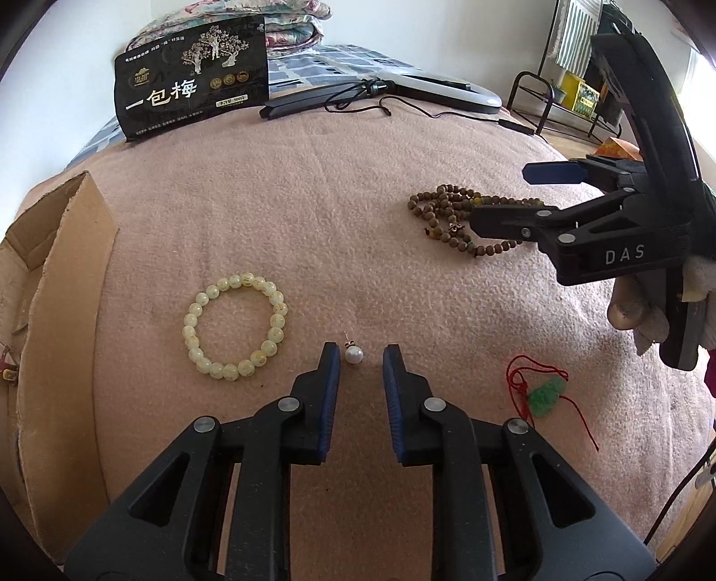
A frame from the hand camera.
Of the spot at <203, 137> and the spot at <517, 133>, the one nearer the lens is the spot at <203, 137>.
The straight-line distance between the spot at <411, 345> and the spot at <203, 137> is 32.3 cm.
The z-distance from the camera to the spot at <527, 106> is 155.0 cm.
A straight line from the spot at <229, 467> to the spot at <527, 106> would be 249.6 cm long.
